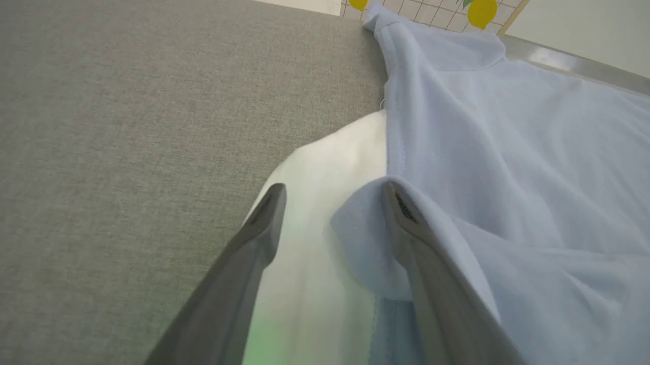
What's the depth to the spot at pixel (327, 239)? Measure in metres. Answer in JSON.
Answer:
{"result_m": 0.119}
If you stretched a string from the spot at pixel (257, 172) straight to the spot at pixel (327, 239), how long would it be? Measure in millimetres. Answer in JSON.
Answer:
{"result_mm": 55}
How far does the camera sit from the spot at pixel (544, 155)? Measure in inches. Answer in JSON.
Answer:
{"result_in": 6.9}
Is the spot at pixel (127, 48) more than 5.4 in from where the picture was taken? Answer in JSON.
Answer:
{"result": true}
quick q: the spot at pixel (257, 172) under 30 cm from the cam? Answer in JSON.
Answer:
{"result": true}
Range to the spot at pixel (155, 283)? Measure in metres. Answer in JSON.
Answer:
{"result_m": 0.107}
